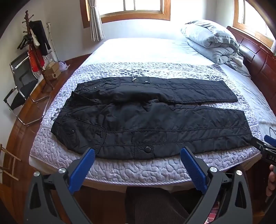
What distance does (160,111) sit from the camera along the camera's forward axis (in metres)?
0.384

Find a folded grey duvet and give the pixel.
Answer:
(212, 39)

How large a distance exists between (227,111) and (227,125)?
0.087 meters

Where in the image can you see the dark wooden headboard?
(258, 56)

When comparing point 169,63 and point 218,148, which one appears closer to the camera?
point 218,148

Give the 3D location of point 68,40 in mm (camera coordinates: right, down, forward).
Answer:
(-1521, -1687, 1490)

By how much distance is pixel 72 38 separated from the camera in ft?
4.876

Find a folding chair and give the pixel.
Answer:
(20, 82)

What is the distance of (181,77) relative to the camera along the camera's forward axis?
23.73 inches

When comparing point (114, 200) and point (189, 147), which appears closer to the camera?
point (189, 147)

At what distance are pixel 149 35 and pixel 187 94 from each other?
1.837 metres

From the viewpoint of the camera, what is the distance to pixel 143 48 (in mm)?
971

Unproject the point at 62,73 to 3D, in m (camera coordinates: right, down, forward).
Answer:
(-1.749, -1.026, 1.847)

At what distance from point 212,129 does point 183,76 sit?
408 mm

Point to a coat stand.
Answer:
(28,24)

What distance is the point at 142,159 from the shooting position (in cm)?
30.6

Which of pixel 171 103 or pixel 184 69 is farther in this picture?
pixel 184 69

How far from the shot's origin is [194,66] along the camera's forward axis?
28.37 inches

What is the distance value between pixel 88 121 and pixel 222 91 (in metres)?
0.739

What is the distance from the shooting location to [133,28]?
1.479m

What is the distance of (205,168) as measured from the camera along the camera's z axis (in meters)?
0.070
